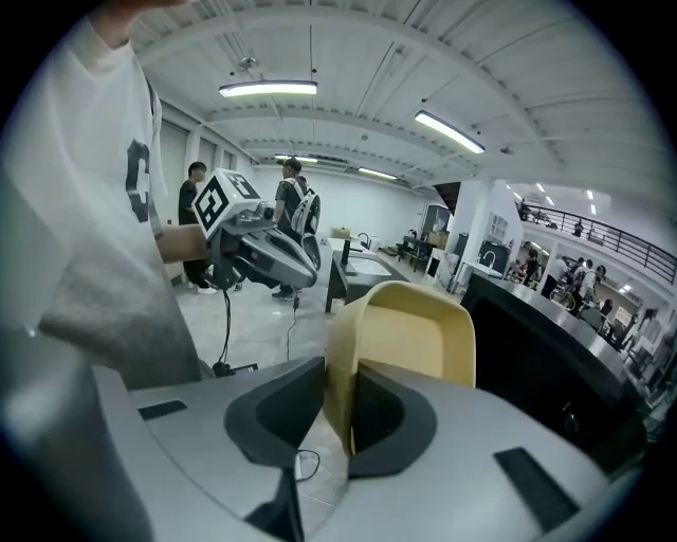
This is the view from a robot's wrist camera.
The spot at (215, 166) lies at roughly 2.66 m from the camera.
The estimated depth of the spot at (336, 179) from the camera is 4.76 m.
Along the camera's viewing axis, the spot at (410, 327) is 0.15 m out.
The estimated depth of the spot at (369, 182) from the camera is 4.80 m.
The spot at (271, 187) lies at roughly 4.43 m from the camera.
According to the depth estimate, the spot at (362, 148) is 3.39 m from the camera.
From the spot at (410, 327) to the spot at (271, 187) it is 5.53 m.
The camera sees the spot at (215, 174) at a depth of 0.15 m.
